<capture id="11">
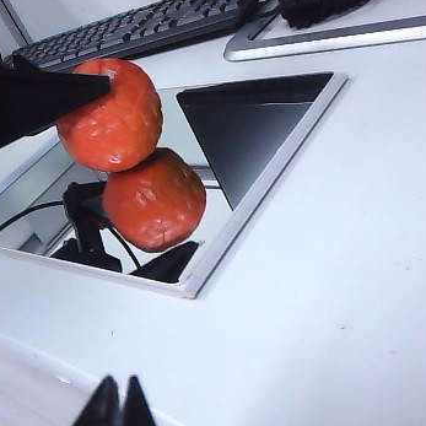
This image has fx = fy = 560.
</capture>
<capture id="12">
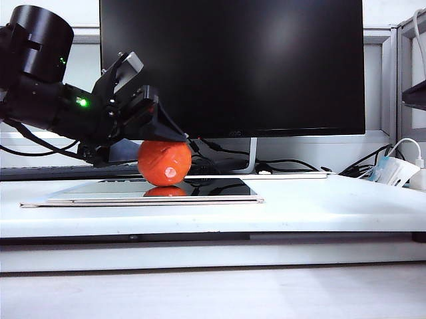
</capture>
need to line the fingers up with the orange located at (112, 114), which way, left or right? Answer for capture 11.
left

